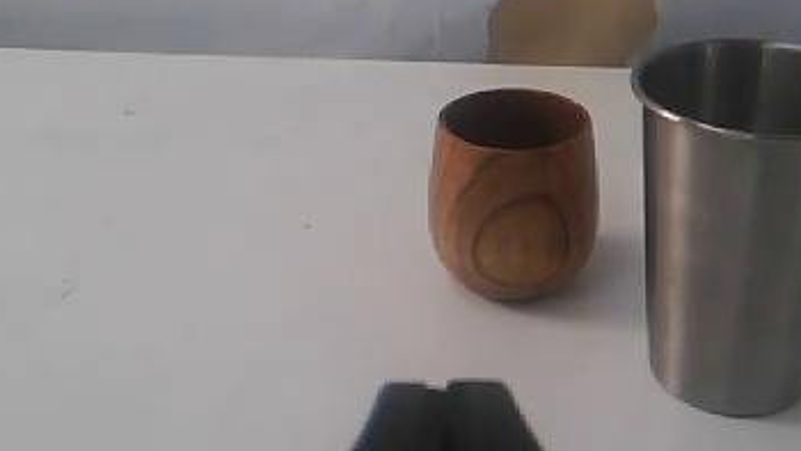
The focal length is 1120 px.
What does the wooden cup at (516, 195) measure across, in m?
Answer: 0.07 m
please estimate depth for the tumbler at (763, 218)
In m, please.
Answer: 0.38 m
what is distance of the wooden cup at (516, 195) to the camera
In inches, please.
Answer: 18 in
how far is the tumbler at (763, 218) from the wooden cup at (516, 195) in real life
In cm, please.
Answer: 11 cm
